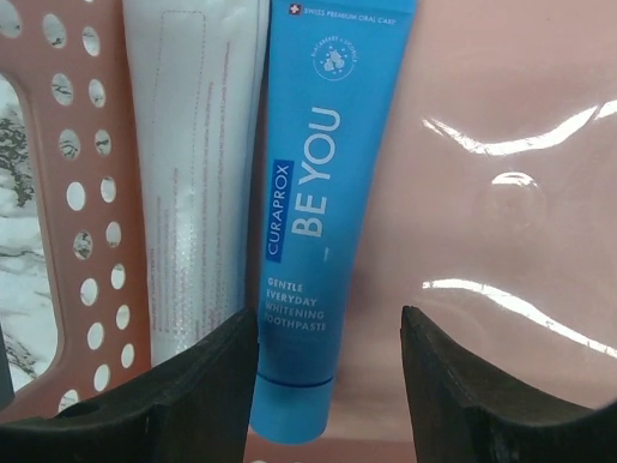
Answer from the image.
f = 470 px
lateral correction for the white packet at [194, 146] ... 4.2 cm left
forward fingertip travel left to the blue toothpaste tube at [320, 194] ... 2.8 cm
